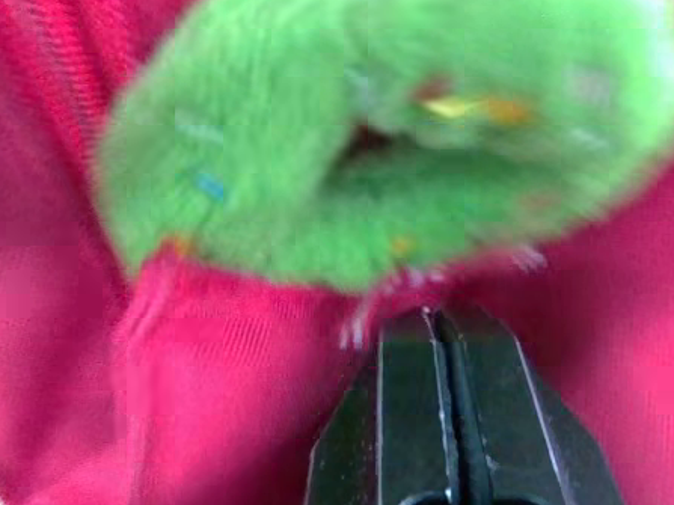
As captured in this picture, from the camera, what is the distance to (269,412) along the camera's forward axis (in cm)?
8.0

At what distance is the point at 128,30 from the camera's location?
0.078 m

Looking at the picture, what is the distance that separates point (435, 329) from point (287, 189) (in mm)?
25

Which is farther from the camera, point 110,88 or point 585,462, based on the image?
point 110,88

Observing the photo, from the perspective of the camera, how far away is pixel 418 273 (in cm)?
8.1

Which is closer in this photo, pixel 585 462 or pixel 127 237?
pixel 585 462

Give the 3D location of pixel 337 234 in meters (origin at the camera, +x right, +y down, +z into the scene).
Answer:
(0.000, -0.002, 0.077)

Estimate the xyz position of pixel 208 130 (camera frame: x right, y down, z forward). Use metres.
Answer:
(-0.015, -0.014, 0.070)

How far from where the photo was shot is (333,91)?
0.209 feet

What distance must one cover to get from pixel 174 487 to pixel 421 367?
1.49 inches

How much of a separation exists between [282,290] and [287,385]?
1.3 cm

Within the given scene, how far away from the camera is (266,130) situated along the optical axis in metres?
0.068

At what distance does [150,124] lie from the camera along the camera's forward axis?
73mm

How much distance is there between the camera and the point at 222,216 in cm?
7.6

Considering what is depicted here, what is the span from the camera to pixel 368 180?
0.243 ft

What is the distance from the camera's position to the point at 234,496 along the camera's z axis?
79 mm

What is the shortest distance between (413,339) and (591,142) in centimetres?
3.0

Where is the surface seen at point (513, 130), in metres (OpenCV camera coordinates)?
(0.019, -0.013, 0.062)

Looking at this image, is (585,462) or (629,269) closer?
(585,462)
